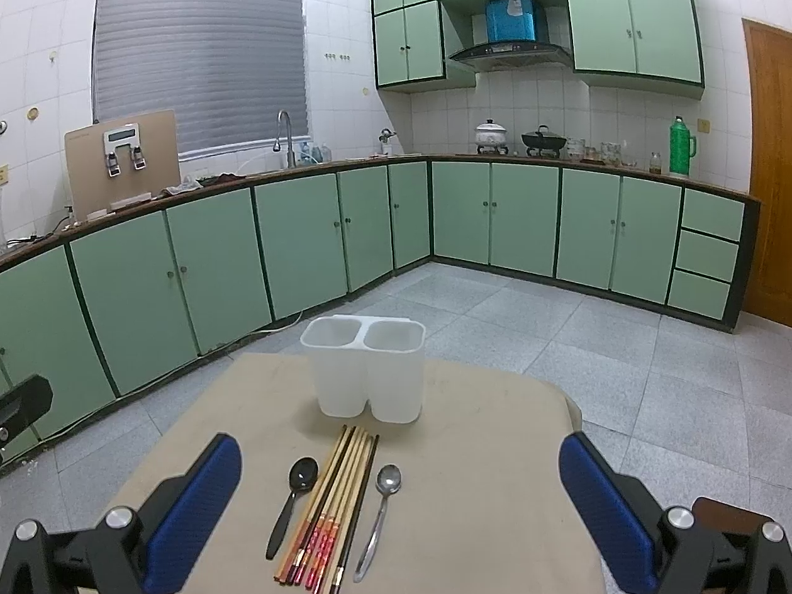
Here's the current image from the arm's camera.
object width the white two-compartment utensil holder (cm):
14.5
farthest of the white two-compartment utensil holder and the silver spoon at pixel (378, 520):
white two-compartment utensil holder
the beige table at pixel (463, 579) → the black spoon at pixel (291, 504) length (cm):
20.2
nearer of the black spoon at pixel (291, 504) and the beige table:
beige table
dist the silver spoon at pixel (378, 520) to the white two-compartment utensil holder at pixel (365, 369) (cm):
18.4
